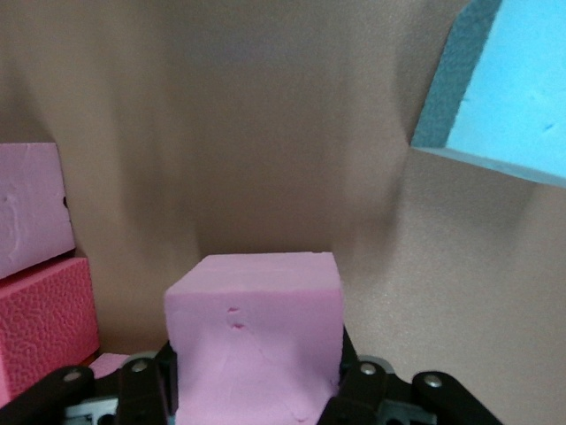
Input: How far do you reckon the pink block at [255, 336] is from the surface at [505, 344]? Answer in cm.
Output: About 13.7 centimeters.
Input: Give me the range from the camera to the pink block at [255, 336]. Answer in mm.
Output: About 120 millimeters.
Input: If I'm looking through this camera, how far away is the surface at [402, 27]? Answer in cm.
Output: About 15.3 centimeters.
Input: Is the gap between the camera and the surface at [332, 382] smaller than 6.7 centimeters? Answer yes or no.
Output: No.
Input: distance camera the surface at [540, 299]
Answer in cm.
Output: About 16.7 centimeters.
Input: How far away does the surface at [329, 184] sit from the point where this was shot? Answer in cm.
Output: About 17.2 centimeters.
